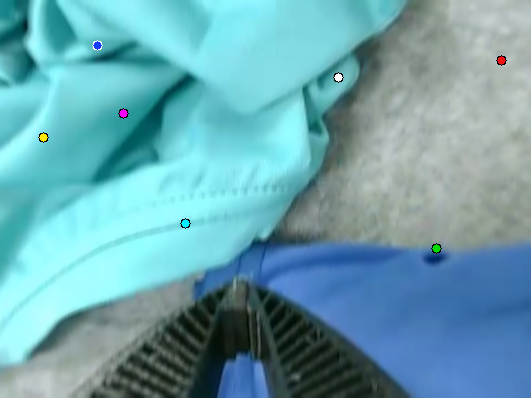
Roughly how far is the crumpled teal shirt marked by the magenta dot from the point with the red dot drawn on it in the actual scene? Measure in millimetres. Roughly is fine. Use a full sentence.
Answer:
The vector from the crumpled teal shirt marked by the magenta dot to the point with the red dot drawn on it has a length of 132 millimeters.
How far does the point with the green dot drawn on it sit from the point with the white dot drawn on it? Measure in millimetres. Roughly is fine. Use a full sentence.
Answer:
The distance separating the point with the white dot drawn on it and the point with the green dot drawn on it is roughly 68 millimeters.
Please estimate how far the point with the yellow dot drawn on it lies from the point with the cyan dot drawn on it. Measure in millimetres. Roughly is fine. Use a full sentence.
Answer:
As the crow flies, the point with the yellow dot drawn on it to the point with the cyan dot drawn on it is 54 millimeters.
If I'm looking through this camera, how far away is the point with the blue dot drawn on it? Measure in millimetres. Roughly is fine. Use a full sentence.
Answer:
From the lens, the point with the blue dot drawn on it is about 155 millimeters away.
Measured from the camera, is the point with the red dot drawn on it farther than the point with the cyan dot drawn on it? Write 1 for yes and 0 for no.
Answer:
1
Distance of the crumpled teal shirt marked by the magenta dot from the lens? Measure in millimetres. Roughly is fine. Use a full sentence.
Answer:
Along the camera's viewing axis, the crumpled teal shirt marked by the magenta dot is 163 millimeters out.
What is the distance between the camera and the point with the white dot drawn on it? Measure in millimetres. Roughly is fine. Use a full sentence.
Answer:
The estimated depth of the point with the white dot drawn on it from the camera is 158 millimeters.
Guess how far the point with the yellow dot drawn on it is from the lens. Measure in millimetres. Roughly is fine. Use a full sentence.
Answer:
The z-distance from the camera to the point with the yellow dot drawn on it is 156 millimeters.
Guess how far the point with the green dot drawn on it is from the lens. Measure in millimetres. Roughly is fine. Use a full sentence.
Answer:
The depth of the point with the green dot drawn on it is 174 millimeters.
